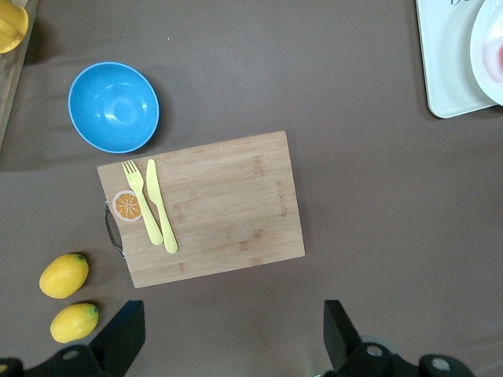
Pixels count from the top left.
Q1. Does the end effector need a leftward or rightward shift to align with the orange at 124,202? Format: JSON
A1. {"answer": "left"}

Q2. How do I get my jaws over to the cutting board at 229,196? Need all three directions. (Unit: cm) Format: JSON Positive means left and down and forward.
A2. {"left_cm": 3.3, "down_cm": -2.0, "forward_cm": 38.0}

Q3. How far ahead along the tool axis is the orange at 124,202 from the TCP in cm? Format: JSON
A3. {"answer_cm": 36.7}

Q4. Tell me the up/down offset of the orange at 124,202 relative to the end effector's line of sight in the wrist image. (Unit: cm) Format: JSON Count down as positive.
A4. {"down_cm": -1.2}

